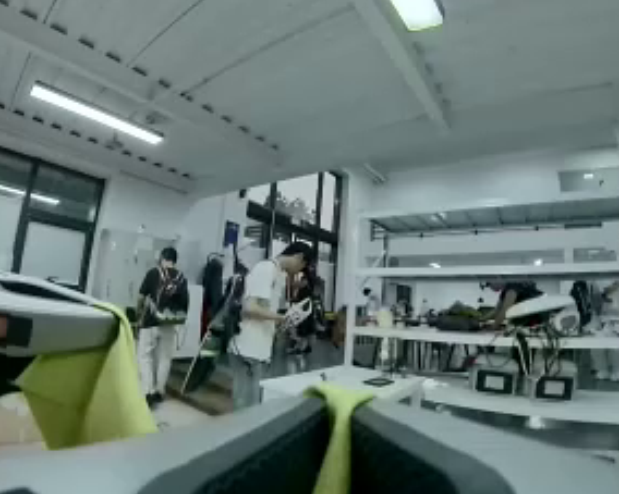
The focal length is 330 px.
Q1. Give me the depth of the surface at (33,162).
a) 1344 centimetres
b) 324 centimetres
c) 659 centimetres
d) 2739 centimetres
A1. b

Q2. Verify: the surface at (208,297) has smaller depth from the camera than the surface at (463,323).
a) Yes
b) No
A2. b

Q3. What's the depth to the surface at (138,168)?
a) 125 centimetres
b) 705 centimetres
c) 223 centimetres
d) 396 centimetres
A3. d

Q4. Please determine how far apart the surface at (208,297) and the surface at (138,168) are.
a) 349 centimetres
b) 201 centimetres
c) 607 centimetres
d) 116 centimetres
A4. b

